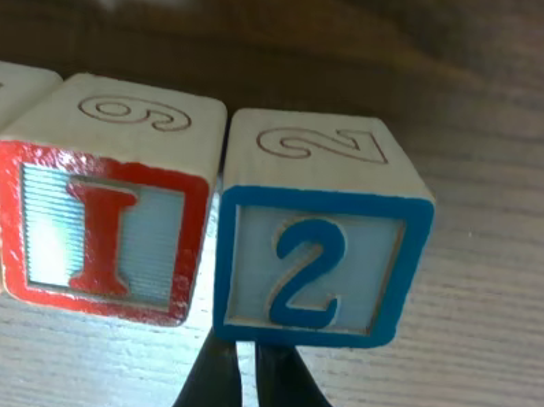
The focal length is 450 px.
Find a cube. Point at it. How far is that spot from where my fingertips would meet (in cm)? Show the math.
Where the fingertips would meet: at (232, 350), depth: about 9.5 cm
Cube: at (108, 154), depth: about 5.8 cm
Ahead = object depth - fingertip depth = 5.8 - 9.5 = -3.7 cm
Right of the fingertips: about -1.6 cm
Down from the fingertips: about -3.9 cm
Straight-line distance = sqrt(ahead^2 + right^2 + down^2) = sqrt((-3.7)^2 + (-1.6)^2 + (-3.9)^2) = 5.6 cm
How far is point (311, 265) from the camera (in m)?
0.065
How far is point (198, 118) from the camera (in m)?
0.072
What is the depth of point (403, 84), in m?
0.081
